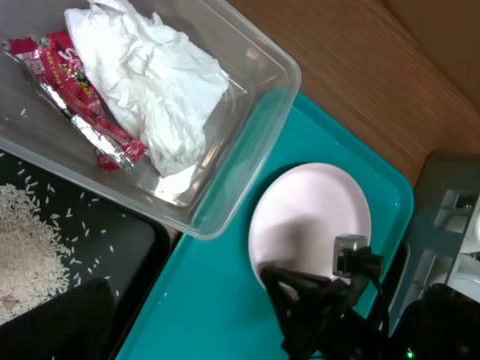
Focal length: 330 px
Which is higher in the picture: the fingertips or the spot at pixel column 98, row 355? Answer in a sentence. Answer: In the picture, the fingertips appear higher than the spot at pixel column 98, row 355.
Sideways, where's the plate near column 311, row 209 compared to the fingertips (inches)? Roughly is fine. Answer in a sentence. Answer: Lining my fingers up with the plate near column 311, row 209 takes a sideways move of 2 in to the right.
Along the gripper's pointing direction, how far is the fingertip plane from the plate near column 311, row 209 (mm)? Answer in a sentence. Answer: Looking down the gripper's axis, the fingertips are behind the plate near column 311, row 209 by 306 mm.
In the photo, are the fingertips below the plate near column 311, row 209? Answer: Yes.
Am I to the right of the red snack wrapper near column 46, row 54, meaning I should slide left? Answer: yes
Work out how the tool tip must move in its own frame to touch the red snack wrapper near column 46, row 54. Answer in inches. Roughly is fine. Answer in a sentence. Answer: The hand-frame displacement from the fingertips to the red snack wrapper near column 46, row 54 is 7 in to the left, 2 in up and 9 in forward.
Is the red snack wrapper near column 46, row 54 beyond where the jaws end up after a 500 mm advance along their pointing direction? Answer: no
